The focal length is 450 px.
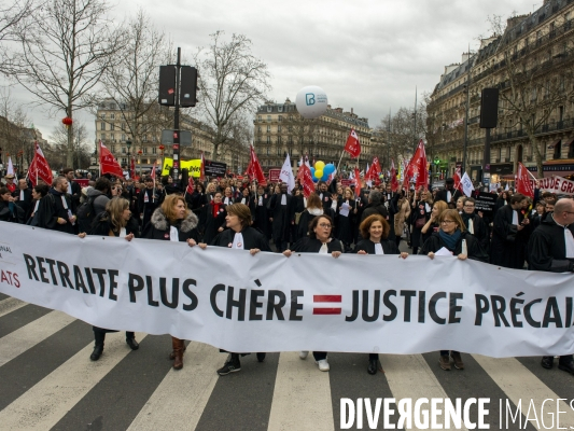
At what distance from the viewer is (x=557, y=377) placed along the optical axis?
4292mm

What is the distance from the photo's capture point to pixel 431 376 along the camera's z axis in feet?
14.0

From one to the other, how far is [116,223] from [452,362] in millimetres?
3845

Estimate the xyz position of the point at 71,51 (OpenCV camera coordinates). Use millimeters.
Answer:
(-11464, -8749, 24100)

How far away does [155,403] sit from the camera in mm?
3721

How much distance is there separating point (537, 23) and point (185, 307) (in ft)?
177

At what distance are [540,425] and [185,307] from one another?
318cm

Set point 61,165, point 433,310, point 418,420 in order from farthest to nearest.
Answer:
point 61,165 → point 433,310 → point 418,420

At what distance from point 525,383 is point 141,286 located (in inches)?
150

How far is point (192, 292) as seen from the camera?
14.2 ft

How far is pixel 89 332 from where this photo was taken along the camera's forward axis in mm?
5459

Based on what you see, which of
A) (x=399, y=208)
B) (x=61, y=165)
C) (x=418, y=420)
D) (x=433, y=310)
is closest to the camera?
(x=418, y=420)

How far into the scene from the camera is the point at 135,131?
3270 cm

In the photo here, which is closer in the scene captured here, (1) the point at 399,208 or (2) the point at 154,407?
(2) the point at 154,407

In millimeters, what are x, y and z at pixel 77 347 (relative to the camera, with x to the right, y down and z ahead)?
(-2303, 1448, 4965)

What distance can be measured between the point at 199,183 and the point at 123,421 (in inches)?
442

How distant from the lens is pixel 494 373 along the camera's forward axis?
14.3 feet

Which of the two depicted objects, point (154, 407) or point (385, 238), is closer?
point (154, 407)

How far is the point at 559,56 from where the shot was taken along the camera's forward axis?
126 ft

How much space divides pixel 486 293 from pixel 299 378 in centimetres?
194

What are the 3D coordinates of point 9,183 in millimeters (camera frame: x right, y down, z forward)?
(-8142, -932, 13309)

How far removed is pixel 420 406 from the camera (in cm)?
371

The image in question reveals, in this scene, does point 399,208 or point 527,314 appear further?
point 399,208
